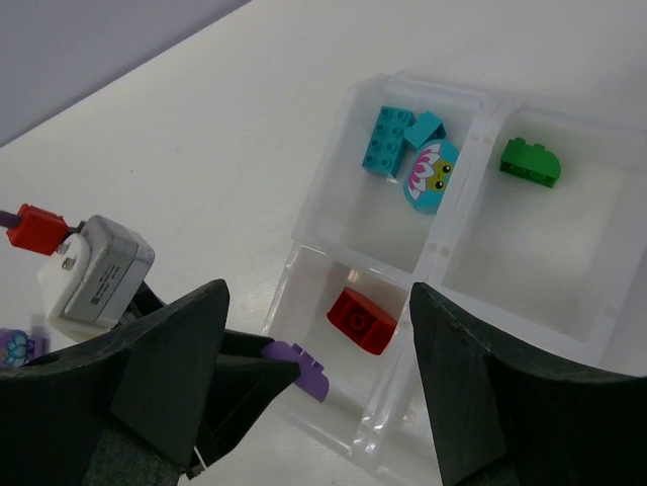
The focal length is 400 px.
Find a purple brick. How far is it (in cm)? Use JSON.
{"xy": [313, 382], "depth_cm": 30.2}
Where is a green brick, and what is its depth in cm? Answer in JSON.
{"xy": [531, 162], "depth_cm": 31.8}
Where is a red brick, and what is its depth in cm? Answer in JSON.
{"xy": [361, 320], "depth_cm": 35.7}
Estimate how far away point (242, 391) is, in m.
0.244
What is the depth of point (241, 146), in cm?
46.7
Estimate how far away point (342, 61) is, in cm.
42.7
